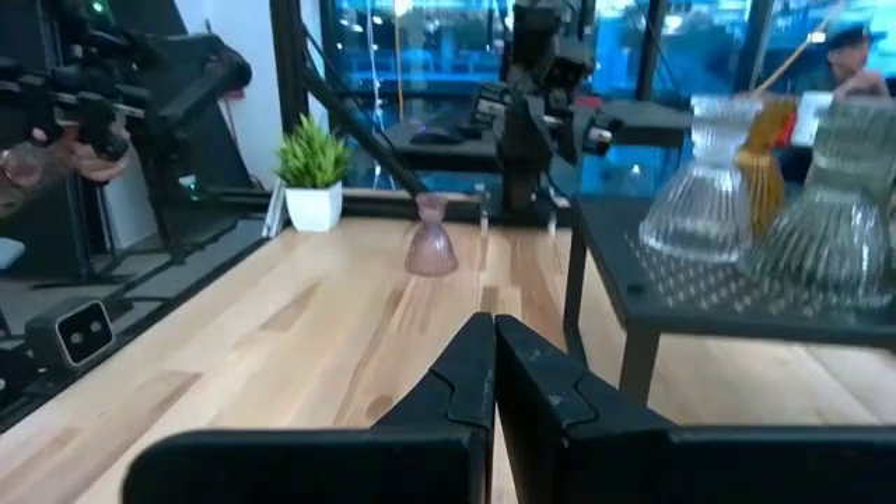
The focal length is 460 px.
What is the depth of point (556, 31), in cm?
52.4
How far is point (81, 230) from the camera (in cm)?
207.8
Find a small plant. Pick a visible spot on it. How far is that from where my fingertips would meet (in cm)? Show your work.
Where the fingertips would meet: pixel (500, 330), depth ≈ 10.9 cm
Small plant: pixel (312, 153), depth ≈ 66.4 cm
Forward = object depth - fingertip depth = 66.4 - 10.9 = 55.5 cm
Right of the fingertips ≈ -22.1 cm
Down from the fingertips ≈ -16.4 cm
Straight-line distance = √(forward² + right² + down²) = √(55.5² + (-22.1)² + (-16.4)²) = 61.9 cm
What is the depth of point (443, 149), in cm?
96.2
